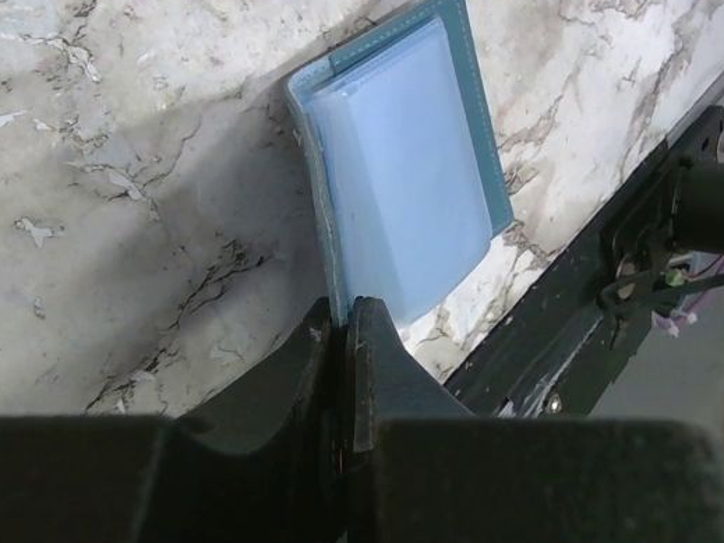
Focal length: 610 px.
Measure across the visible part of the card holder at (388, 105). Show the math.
True size ≈ 10.2 cm
Edges: (373, 29), (432, 307)
Apparent size = √((432 − 373)² + (307 − 29)²) = 284 px
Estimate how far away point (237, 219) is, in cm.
18.4
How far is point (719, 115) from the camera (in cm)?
46.4
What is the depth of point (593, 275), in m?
0.368
